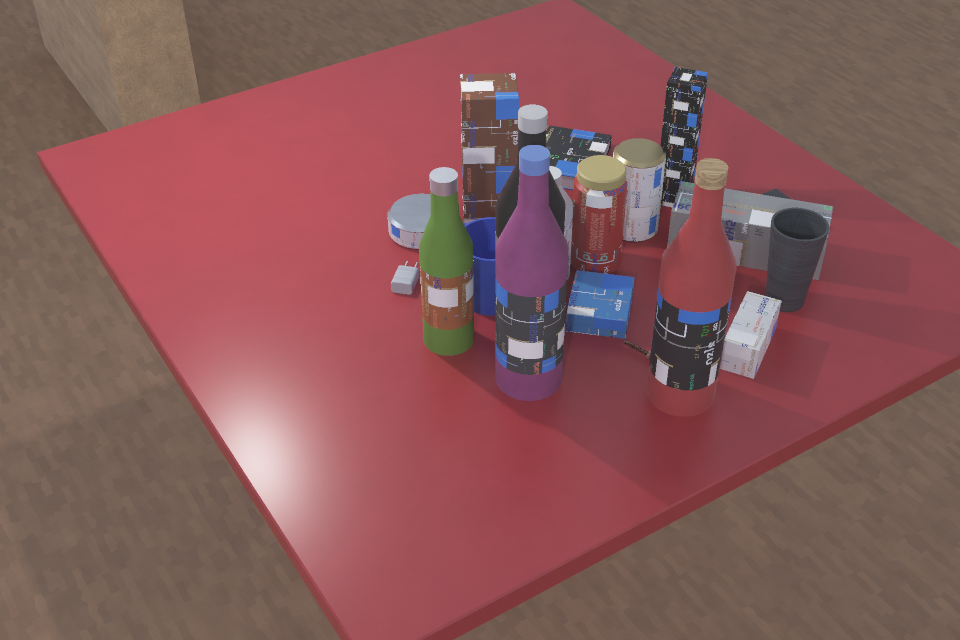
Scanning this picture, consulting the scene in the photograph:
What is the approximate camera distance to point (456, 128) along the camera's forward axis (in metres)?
1.772

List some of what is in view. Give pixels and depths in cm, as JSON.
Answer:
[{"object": "bottle", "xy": [446, 270], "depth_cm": 130.8}]

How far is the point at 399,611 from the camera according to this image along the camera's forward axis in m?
1.120

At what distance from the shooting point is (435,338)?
4.521ft

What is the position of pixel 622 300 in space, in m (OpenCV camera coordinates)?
(0.170, -0.023, 1.420)

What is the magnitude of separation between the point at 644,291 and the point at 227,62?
234.8cm

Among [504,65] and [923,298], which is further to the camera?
[504,65]

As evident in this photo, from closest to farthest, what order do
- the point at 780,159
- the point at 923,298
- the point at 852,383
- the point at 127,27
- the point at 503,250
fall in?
the point at 503,250
the point at 852,383
the point at 923,298
the point at 780,159
the point at 127,27

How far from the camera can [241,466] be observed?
4.135 ft

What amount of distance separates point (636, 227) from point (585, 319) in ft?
0.632

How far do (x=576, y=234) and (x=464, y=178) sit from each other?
0.561 ft

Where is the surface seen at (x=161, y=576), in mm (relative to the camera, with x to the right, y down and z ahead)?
(-558, 449, 2091)

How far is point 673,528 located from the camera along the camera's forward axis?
216.4 centimetres

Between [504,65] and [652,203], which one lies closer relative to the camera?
[652,203]

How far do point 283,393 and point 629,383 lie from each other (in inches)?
15.40

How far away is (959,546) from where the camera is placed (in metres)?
2.128

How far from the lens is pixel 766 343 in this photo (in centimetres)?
137.3

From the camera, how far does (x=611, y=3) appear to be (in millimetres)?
3778
